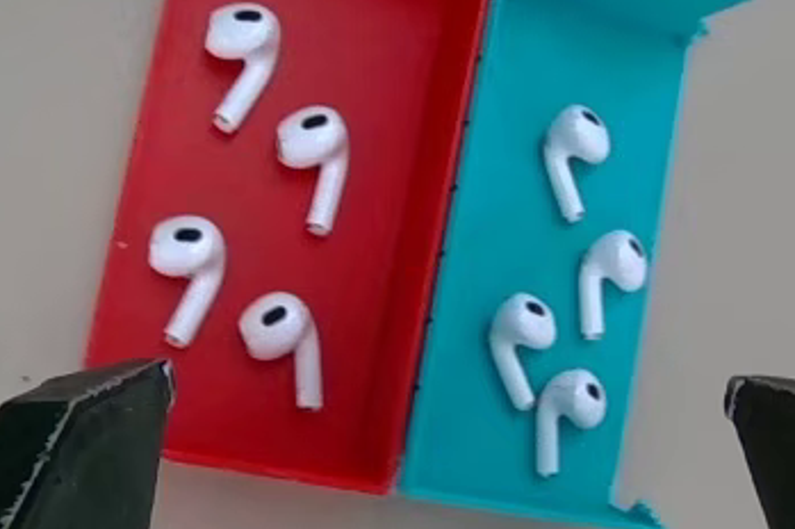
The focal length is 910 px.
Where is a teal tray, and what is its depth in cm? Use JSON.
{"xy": [595, 21], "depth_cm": 25.7}
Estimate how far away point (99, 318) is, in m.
0.217
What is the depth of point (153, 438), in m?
0.097
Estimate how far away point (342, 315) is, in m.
0.234
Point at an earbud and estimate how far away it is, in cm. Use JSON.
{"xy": [240, 30], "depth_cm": 21.7}
